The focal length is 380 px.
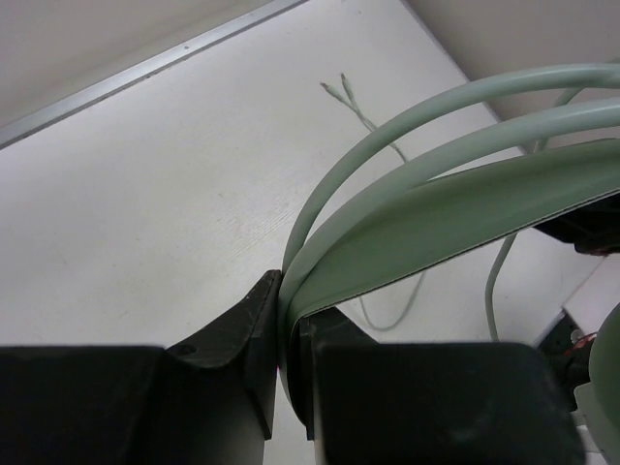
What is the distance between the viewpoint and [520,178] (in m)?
0.095

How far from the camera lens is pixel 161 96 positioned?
1.829 feet

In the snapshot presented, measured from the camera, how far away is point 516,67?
68.3 centimetres

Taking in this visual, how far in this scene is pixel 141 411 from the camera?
0.030 m

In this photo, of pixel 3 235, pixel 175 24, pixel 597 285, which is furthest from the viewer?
pixel 597 285

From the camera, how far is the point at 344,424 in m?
0.031

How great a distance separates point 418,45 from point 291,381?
0.740m

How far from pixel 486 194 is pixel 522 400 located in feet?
0.246

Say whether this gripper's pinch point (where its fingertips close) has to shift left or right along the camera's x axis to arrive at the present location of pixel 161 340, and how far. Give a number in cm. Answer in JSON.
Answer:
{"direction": "left", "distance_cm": 19.1}

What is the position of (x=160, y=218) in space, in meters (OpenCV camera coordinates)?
(-0.210, -0.027, 0.522)

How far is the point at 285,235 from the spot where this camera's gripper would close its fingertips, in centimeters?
41.2

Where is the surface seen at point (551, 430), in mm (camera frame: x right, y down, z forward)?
(19, 15, 30)

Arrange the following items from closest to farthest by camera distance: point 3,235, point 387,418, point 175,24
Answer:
point 387,418
point 3,235
point 175,24

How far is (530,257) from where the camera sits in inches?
25.93

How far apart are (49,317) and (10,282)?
6.4cm

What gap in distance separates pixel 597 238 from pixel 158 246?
0.484 metres

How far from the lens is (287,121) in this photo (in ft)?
1.963

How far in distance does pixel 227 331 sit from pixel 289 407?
18.70 inches

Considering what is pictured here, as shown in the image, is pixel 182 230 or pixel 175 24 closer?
pixel 182 230

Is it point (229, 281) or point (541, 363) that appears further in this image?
point (229, 281)

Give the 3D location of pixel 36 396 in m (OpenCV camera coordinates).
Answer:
(-0.023, 0.013, 0.031)

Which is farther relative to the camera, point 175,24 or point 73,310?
point 175,24

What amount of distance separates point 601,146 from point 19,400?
11.7 cm

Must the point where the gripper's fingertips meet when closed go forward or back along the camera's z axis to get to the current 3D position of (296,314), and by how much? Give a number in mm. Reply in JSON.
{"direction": "back", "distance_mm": 45}

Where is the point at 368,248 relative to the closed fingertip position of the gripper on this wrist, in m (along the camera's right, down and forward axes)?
(0.021, -0.013, -0.047)

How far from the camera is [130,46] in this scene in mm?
545

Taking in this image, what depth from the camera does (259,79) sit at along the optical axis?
23.69 inches
